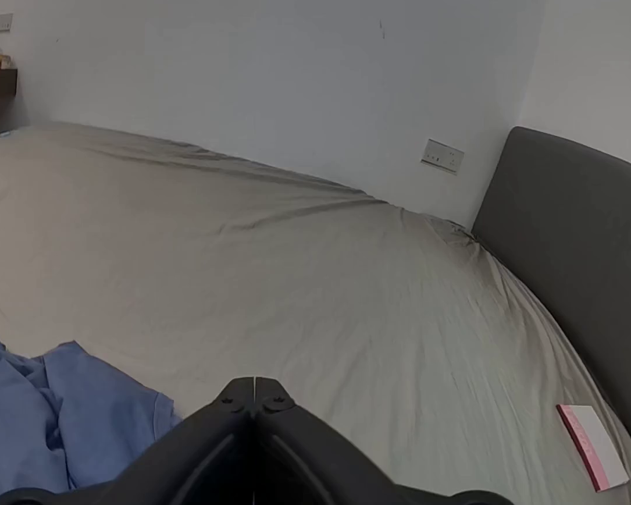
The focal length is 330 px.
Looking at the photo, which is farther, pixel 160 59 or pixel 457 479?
pixel 160 59

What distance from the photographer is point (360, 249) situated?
0.838 metres

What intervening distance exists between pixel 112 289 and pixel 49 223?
0.253 meters

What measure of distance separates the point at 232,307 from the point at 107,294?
0.633 ft

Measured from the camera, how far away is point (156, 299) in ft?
1.468

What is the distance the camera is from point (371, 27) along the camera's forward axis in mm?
1046

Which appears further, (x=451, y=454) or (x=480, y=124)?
(x=480, y=124)

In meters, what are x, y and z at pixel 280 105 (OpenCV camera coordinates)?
(-0.121, -0.561, 1.171)

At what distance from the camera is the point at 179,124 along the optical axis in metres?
1.180

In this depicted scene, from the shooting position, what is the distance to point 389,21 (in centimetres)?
103.6

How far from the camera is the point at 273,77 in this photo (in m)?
1.120

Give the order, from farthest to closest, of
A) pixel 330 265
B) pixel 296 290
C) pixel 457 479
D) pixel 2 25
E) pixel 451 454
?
pixel 2 25 → pixel 330 265 → pixel 296 290 → pixel 451 454 → pixel 457 479

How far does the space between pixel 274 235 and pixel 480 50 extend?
114.2 cm

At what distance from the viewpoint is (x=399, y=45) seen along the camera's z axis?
107.9 centimetres

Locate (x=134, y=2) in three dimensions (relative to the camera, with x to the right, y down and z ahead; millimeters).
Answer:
(-676, -1010, 919)

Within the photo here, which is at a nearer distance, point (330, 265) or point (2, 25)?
point (330, 265)

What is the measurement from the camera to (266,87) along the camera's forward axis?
1.137m

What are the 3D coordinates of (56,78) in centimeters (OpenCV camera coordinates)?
(-112.6, -79.3, 101.7)

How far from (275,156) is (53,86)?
3.612 feet

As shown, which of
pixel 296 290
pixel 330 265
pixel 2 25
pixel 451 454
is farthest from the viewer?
pixel 2 25

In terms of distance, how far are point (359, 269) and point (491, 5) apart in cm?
123.9

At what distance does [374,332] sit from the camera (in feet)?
1.828

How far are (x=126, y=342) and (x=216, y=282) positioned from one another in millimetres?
199
